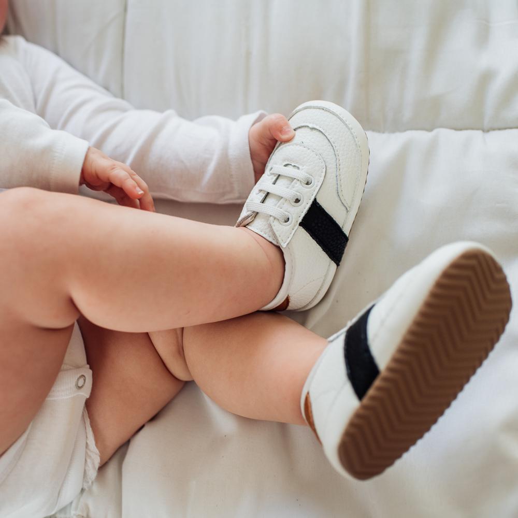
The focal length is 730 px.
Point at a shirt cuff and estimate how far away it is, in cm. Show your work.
Location: (243, 155)
Edge pixels: (239, 201), (246, 115)
Span in the image = sqrt((246 - 239)**2 + (201 - 115)**2) = 86 px
Actual span ~ 5.2 cm
Depth = focal length * actual span / span in the image = 730 * 5.2 / 86 = 44.1 cm
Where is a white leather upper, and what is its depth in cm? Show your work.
Location: (379, 343)
Edge pixels: (315, 428), (462, 241)
Span in the image = sqrt((462 - 315)**2 + (428 - 241)**2) = 238 px
Actual span ~ 10.4 cm
Depth = focal length * actual span / span in the image = 730 * 10.4 / 238 = 31.9 cm
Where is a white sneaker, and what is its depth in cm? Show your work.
Location: (406, 358)
Edge pixels: (326, 454), (491, 255)
Span in the image = sqrt((491 - 326)**2 + (454 - 255)**2) = 259 px
Actual span ~ 11.1 cm
Depth = focal length * actual span / span in the image = 730 * 11.1 / 259 = 31.3 cm
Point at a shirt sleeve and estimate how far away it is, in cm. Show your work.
Location: (146, 135)
Edge pixels: (26, 67), (254, 183)
Span in the image = sqrt((254 - 26)**2 + (183 - 67)**2) = 256 px
Actual span ~ 16.1 cm
Depth = focal length * actual span / span in the image = 730 * 16.1 / 256 = 45.9 cm
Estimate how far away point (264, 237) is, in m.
0.396
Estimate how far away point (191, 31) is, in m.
0.485
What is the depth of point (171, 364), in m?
0.416
